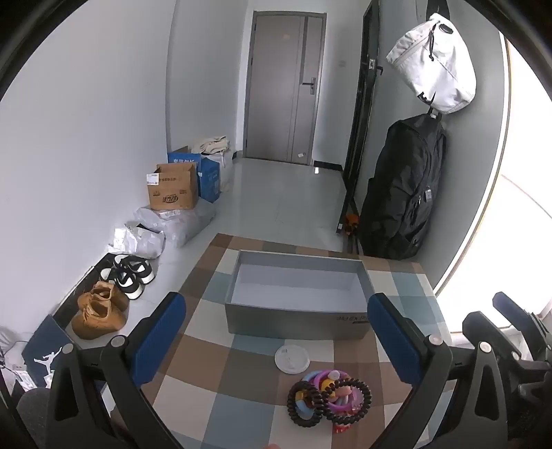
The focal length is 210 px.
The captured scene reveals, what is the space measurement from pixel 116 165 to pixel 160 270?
1.837 feet

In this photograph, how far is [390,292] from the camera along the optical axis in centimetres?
32.2

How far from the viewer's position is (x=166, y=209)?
41.77 inches

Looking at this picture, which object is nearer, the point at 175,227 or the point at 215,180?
the point at 175,227

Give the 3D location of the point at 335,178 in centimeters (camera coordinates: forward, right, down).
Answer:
(216.9, 65.0, -61.4)

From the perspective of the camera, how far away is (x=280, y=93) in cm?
204.0

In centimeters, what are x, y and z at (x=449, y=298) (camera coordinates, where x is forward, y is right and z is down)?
(41.2, 47.1, 17.1)

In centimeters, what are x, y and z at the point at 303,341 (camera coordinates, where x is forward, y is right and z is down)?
(24.5, 3.6, 13.5)

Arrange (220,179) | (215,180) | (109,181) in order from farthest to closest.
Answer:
(220,179), (215,180), (109,181)

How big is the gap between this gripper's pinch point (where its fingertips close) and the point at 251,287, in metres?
0.190

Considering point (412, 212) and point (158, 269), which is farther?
point (158, 269)

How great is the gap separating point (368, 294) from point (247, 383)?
18.7 centimetres

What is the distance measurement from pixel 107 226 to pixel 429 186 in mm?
1259

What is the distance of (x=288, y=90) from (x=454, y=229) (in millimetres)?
2317

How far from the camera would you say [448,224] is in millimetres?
402

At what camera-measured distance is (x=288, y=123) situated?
223.2 centimetres

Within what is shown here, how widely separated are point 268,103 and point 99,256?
7.414 feet

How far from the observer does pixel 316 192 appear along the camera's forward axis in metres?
1.788

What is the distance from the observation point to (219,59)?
4.606 feet

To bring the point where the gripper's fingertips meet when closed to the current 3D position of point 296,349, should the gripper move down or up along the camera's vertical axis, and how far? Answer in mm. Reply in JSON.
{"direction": "down", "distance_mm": 103}

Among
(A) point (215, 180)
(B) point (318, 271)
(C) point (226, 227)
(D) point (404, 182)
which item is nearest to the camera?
(B) point (318, 271)

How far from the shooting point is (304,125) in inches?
87.09

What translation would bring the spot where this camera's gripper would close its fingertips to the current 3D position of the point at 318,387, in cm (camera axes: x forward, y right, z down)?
(4.4, 4.4, 12.0)

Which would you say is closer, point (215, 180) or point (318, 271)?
point (318, 271)

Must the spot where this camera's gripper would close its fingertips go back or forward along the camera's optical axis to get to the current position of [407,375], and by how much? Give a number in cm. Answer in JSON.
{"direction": "back", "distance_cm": 7.3}

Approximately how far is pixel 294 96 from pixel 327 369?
2.523 m

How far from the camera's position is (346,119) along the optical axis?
2.063 metres
